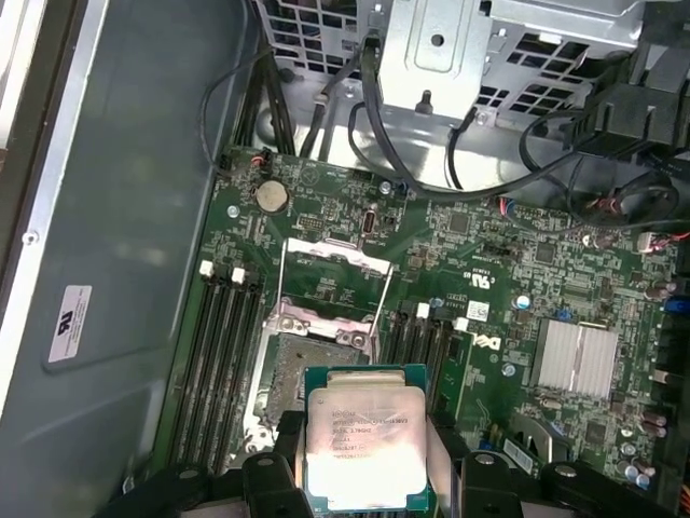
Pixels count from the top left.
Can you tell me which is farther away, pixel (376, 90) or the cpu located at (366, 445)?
Pixel (376, 90)
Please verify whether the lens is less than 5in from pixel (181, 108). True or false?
False
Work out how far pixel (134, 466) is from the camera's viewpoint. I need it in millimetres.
About 261mm
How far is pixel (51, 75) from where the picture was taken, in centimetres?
About 13.3cm
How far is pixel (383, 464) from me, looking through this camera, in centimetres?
About 15.2cm
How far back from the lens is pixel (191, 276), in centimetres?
About 27.7cm
